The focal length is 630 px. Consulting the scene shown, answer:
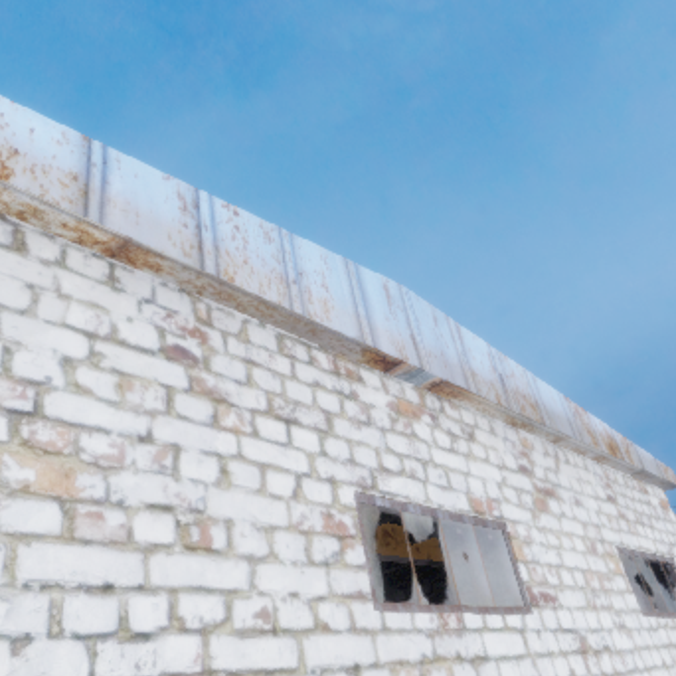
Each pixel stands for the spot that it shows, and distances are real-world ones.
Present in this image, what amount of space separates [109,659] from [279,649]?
4.36 feet

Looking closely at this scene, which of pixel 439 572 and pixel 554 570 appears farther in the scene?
pixel 439 572

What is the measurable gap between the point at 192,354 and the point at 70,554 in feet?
6.34

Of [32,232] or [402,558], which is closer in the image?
[32,232]

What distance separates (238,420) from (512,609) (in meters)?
4.08

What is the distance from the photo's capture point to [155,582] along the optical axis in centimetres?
394

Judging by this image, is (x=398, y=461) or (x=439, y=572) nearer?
(x=398, y=461)

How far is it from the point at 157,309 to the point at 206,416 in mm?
964

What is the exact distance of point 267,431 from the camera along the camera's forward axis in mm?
5392

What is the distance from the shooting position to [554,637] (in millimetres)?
7466

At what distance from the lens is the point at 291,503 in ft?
17.1

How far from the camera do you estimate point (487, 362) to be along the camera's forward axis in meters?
9.09

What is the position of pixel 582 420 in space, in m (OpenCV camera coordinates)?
(4.15, 1.42, 11.12)

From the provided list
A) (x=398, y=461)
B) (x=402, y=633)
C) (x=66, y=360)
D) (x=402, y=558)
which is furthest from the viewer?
(x=402, y=558)

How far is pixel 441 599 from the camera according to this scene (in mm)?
16346

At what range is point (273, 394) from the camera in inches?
224

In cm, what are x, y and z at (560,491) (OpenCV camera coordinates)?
(330, 230, 969)

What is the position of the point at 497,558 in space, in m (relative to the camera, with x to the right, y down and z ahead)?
(1.92, 2.69, 7.84)

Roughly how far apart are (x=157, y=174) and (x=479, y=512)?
5.17 m

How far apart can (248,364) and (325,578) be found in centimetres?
190

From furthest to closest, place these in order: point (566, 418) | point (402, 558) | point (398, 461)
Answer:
point (402, 558) → point (566, 418) → point (398, 461)

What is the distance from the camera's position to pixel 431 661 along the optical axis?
5.62 m

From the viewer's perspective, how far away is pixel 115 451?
4.16 m
